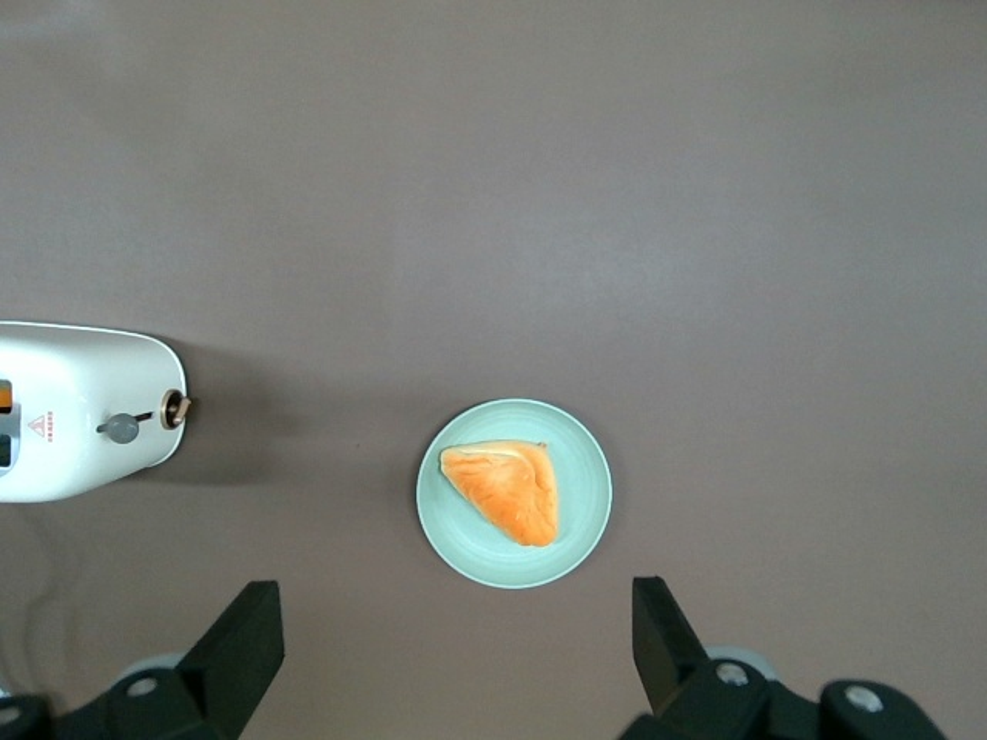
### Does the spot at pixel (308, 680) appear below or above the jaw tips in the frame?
In the frame, the spot at pixel (308, 680) is below the jaw tips.

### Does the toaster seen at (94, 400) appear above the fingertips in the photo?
Yes.

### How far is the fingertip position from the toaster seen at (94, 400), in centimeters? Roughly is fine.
Estimated at 44 centimeters.

